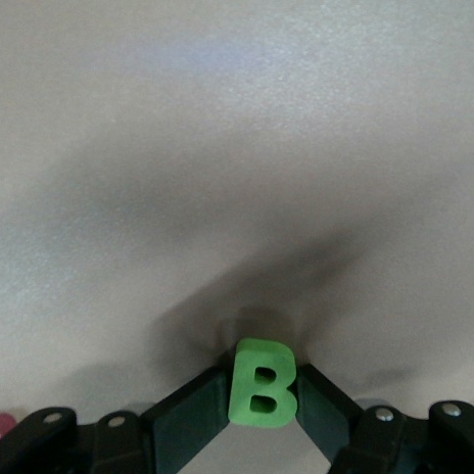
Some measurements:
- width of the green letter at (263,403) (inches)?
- 0.8 inches.
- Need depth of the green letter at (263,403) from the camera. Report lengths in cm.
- 14.5 centimetres.
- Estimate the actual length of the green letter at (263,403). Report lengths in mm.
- 31 millimetres.
